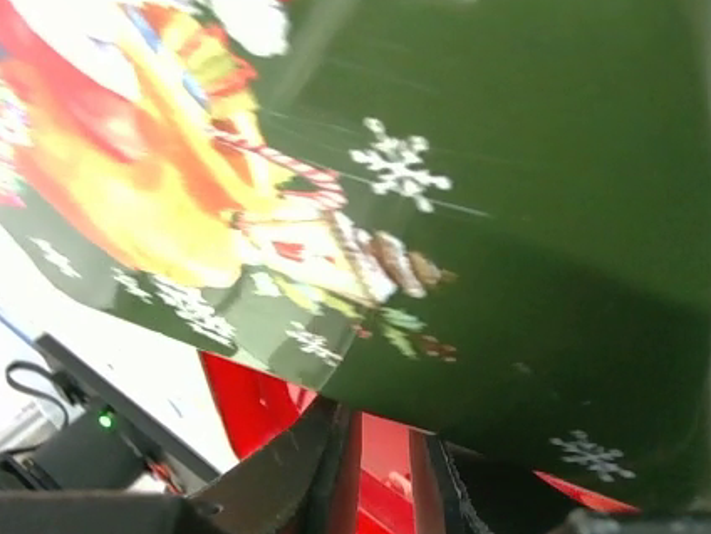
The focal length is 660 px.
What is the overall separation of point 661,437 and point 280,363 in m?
0.06

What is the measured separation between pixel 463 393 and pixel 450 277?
2.2 cm

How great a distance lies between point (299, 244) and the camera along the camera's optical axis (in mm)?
94

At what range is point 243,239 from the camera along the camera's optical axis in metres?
0.10

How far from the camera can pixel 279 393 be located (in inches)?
10.82

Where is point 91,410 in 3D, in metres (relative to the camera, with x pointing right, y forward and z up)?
(-0.185, 0.465, -0.101)

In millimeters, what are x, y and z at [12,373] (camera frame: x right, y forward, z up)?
(-262, 509, -82)

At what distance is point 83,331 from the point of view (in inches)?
17.27

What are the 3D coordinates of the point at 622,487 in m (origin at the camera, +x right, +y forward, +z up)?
(0.036, 0.085, -0.030)

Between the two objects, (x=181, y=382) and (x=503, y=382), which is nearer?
(x=503, y=382)

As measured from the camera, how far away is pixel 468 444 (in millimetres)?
102

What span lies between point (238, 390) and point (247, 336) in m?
0.16

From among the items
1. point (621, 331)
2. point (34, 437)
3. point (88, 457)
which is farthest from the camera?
point (34, 437)

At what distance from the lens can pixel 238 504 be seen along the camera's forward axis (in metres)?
0.07

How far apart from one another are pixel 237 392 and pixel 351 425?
0.545 ft

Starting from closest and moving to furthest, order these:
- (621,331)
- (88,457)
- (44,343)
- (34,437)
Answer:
(621,331)
(88,457)
(44,343)
(34,437)

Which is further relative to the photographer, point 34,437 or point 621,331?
point 34,437

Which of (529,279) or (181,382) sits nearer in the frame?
(529,279)

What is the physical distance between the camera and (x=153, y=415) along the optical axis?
450mm

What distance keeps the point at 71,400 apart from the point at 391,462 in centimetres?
35.3

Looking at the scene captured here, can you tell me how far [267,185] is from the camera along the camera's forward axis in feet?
0.30

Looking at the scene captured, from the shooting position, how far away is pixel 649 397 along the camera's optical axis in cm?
7.8
